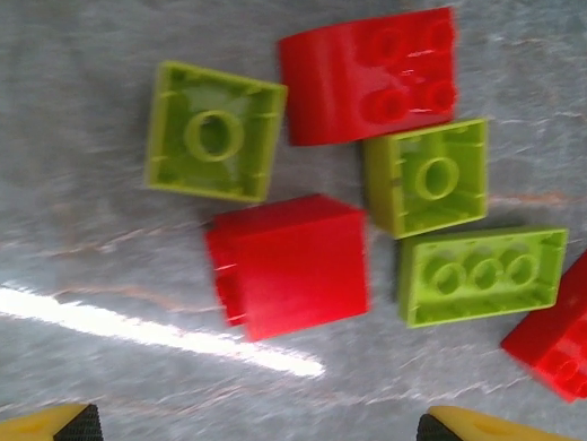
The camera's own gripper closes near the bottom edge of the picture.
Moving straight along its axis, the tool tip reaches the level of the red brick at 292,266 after 41 mm.
